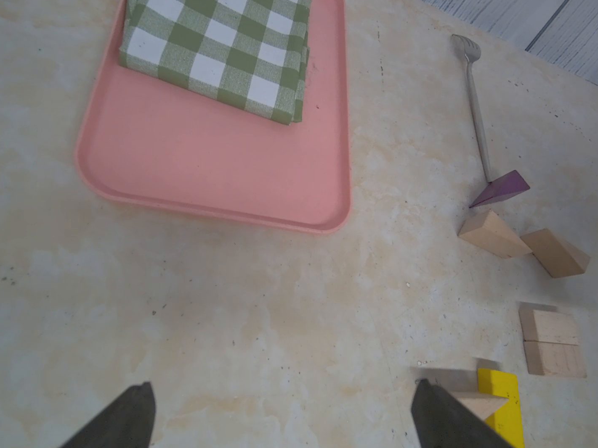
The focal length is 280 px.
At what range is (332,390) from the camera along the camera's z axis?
219 mm

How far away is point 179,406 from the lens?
0.583 ft

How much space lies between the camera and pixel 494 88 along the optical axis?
1.408 feet

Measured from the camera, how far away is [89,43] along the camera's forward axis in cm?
22.1

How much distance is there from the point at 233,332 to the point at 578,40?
669 mm

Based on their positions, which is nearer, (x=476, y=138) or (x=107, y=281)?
(x=107, y=281)

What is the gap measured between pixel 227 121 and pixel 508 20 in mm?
485

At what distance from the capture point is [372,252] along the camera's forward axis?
269 millimetres

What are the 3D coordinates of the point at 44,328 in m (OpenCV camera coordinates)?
(-0.160, 0.062, 0.161)

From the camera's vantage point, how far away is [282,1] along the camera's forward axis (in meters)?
0.295

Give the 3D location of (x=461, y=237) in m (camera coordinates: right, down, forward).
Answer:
(0.168, 0.014, 0.316)

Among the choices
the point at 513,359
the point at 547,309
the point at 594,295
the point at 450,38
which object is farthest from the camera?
the point at 450,38

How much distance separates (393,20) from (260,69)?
0.239m

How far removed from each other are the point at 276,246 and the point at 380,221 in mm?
109

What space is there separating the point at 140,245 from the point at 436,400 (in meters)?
0.193

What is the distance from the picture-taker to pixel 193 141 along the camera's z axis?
0.755 ft

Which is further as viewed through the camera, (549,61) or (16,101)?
(549,61)

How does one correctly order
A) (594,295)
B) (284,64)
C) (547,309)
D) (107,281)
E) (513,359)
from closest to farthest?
(107,281), (284,64), (513,359), (547,309), (594,295)

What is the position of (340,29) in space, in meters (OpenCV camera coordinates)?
(0.046, -0.208, 0.332)

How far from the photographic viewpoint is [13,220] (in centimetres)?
16.9

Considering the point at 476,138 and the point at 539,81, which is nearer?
the point at 476,138

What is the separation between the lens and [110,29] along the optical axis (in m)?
0.232

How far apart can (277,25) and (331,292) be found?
0.815 ft
